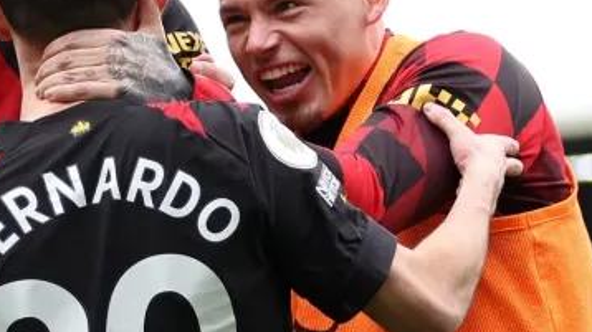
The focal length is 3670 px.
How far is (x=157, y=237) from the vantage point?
562cm

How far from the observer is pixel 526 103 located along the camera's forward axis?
7.23 meters

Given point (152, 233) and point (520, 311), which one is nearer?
point (152, 233)

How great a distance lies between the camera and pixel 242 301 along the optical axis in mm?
5740

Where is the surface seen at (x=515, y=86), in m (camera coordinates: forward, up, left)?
(7.21, 0.16, -0.43)

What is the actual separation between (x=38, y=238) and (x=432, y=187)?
4.30 ft

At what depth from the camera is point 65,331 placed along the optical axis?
5.61 m

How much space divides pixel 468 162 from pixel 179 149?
3.90 ft

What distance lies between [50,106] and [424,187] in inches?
44.3

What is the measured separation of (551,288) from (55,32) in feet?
5.57

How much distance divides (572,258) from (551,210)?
0.12 m

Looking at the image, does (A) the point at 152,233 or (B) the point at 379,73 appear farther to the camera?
(B) the point at 379,73

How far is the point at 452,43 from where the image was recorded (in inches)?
286

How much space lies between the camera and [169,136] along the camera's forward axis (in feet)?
18.5

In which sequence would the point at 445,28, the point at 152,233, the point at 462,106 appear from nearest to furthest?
the point at 152,233 < the point at 462,106 < the point at 445,28

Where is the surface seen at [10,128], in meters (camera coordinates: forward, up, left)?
(5.80, 0.06, 0.45)

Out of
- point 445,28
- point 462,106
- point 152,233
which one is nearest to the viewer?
point 152,233

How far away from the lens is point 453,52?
283 inches

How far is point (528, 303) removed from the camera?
711 centimetres

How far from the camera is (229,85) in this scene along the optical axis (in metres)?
6.71

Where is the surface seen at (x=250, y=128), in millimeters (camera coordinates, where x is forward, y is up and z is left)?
(5743, 59, 71)

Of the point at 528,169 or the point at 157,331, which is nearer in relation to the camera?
the point at 157,331

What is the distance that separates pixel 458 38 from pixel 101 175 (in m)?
1.87
